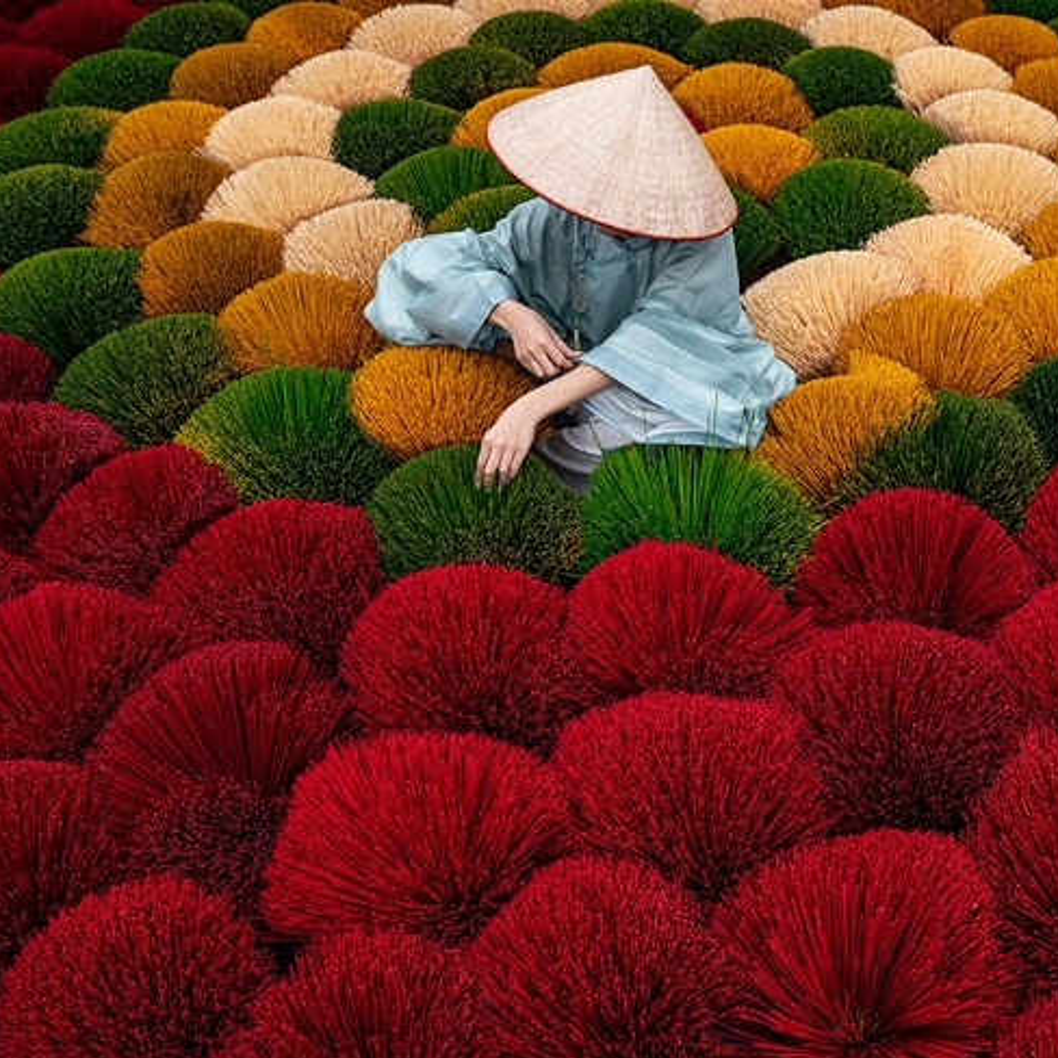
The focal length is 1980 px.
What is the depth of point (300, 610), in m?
3.00
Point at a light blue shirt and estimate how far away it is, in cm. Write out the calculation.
Location: (621, 317)
Edge pixels: (386, 256), (790, 373)
Size in the image = sqrt((790 - 386)**2 + (373 - 256)**2) = 421 px
Physical size ~ 71.3 cm
Depth = focal length * physical size / size in the image = 1980 * 71.3 / 421 = 335.3 cm
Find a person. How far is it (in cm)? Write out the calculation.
Location: (595, 285)
Edge pixels: (551, 94), (634, 441)
Size in the image = sqrt((634 - 551)**2 + (441 - 94)**2) = 357 px
Physical size ~ 59.3 cm
Depth = focal length * physical size / size in the image = 1980 * 59.3 / 357 = 328.9 cm
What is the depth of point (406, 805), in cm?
260.6
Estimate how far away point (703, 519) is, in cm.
310.7
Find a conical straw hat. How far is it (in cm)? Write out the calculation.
Location: (616, 157)
Edge pixels: (499, 111), (736, 207)
Size in the image = sqrt((736 - 499)**2 + (207 - 111)**2) = 256 px
Physical size ~ 40.5 cm
Depth = focal length * physical size / size in the image = 1980 * 40.5 / 256 = 313.2 cm
